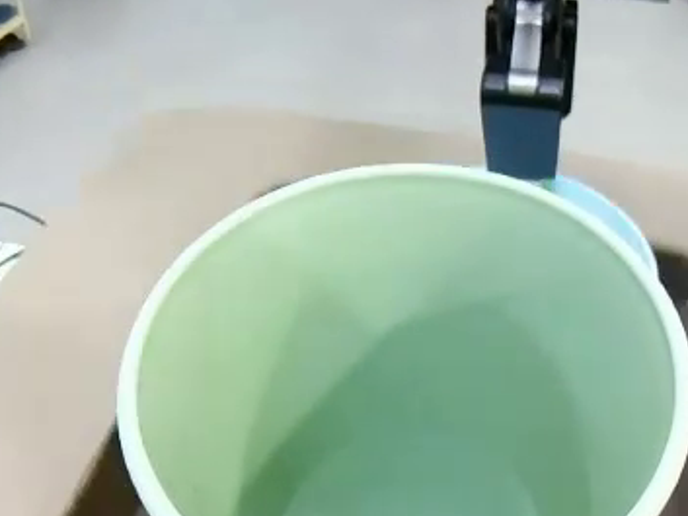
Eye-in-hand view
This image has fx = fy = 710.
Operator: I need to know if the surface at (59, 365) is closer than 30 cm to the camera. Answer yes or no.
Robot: no
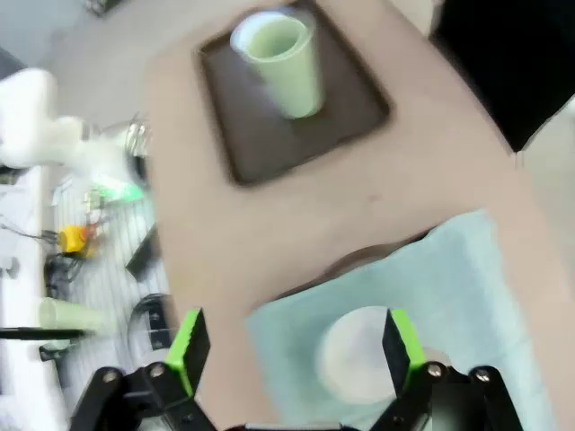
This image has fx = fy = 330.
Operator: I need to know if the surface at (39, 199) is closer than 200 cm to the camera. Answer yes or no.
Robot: yes
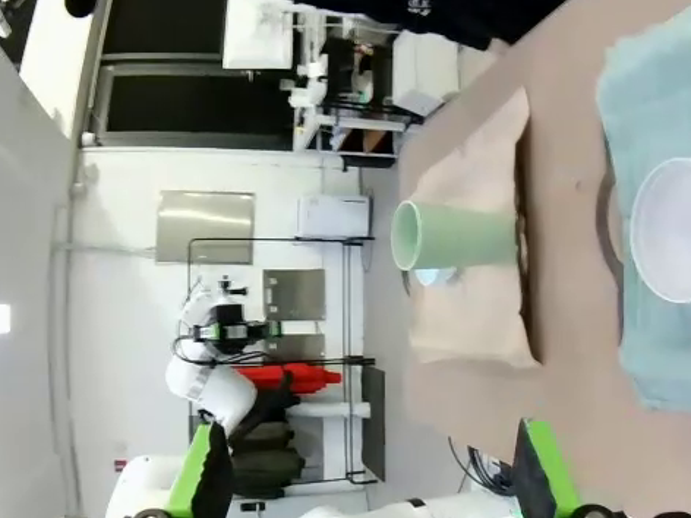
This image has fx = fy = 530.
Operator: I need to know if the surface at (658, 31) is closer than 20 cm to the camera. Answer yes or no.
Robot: no
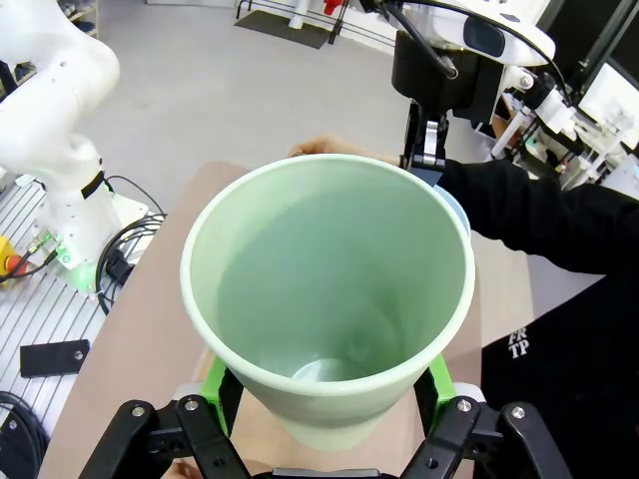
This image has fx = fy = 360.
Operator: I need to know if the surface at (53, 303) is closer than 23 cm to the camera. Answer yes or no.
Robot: no
